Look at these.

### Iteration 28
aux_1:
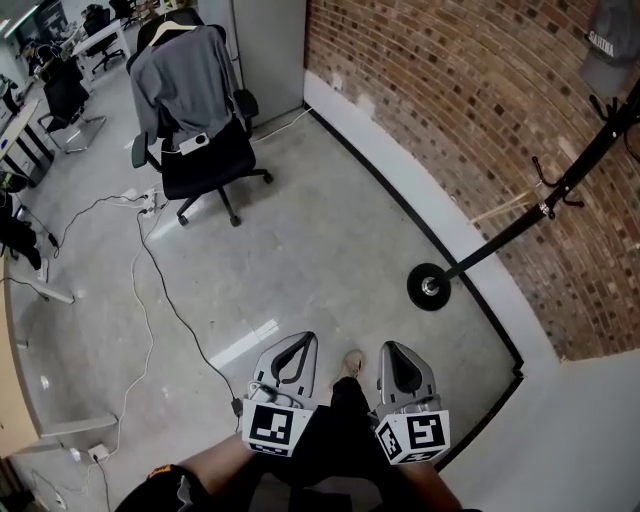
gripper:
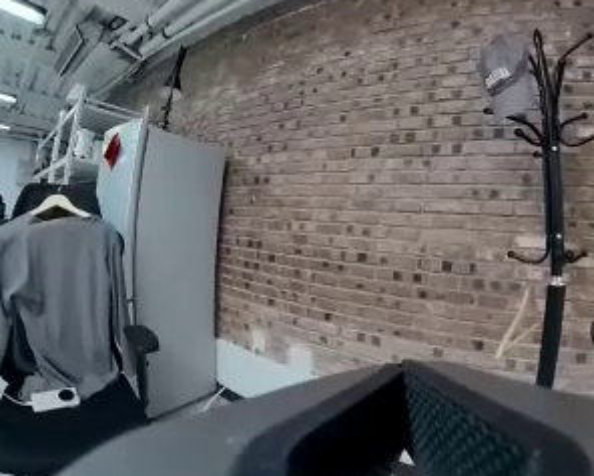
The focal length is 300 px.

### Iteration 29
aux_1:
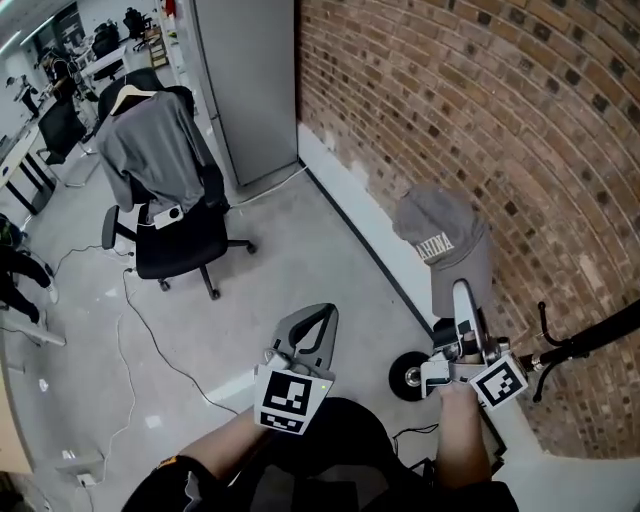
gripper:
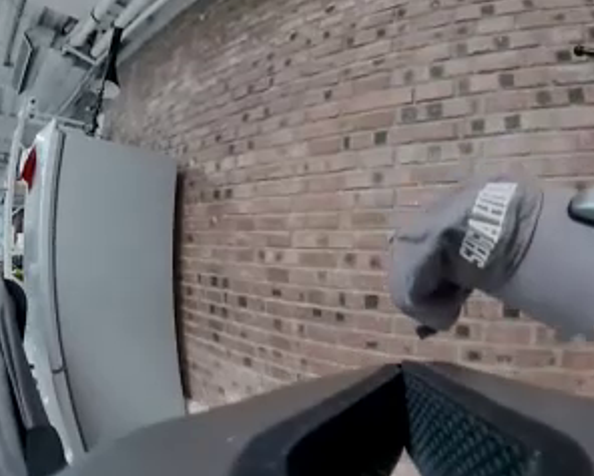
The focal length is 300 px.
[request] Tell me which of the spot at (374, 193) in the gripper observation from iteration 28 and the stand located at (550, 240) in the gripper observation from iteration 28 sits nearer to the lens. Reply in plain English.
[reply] The stand located at (550, 240) in the gripper observation from iteration 28 is the nearer one.
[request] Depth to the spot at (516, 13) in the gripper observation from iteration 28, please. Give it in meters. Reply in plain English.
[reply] About 0.87 m from the camera.
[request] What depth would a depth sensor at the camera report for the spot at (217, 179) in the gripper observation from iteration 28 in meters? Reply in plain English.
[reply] 1.91 m or so.
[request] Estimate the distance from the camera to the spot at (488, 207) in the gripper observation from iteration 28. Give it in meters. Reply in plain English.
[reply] Roughly 0.99 m.
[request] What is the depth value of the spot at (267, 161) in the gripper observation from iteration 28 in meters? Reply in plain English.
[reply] I'd estimate 1.77 m.
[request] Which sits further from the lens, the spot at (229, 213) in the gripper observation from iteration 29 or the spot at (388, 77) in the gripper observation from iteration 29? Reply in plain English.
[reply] Probably the spot at (229, 213) in the gripper observation from iteration 29.
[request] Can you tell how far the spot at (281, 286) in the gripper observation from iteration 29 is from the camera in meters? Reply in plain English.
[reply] About 1.09 m from the camera.
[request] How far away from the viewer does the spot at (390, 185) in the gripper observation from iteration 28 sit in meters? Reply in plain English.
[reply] Maybe 1.27 m.
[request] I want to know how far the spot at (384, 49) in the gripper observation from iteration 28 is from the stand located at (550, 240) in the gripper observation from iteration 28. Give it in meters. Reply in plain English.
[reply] It comes to 1.20 m.
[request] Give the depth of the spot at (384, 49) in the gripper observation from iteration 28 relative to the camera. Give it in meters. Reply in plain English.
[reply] Around 1.30 m.
